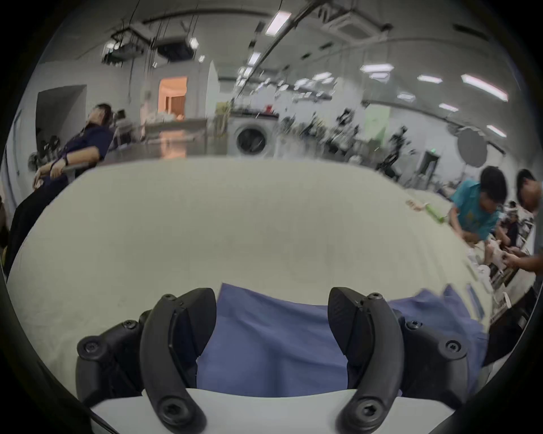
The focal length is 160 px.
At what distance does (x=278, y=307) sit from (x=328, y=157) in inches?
174.44

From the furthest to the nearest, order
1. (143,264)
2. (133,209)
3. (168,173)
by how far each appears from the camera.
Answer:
(168,173) > (133,209) > (143,264)

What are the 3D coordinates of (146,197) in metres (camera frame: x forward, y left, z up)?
(0.365, 0.360, 0.058)

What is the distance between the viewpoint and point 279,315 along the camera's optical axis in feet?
0.611

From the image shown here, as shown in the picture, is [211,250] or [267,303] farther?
[211,250]

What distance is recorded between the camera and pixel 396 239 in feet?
1.198

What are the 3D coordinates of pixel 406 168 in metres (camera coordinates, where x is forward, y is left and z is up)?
(3.352, -3.813, 1.378)

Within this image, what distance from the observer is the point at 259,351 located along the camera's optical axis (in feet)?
0.473

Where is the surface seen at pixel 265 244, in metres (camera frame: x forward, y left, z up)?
(0.298, 0.013, -0.051)

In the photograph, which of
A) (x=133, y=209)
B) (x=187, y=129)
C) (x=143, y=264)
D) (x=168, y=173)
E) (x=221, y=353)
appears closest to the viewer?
(x=221, y=353)

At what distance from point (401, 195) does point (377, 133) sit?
4.898m

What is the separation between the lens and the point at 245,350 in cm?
14.2

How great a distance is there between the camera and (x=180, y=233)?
28.3cm

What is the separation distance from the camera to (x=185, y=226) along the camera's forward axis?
300 millimetres

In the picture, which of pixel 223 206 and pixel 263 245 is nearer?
pixel 263 245

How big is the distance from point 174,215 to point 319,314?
1.135 ft

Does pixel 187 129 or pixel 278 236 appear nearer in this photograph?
pixel 278 236

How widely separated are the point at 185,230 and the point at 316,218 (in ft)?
0.995

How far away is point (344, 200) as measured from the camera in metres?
0.504

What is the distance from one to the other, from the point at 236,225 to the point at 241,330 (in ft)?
0.692

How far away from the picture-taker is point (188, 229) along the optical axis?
11.65 inches

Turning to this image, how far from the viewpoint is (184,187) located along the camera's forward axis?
434mm

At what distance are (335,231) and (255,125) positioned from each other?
1699 mm
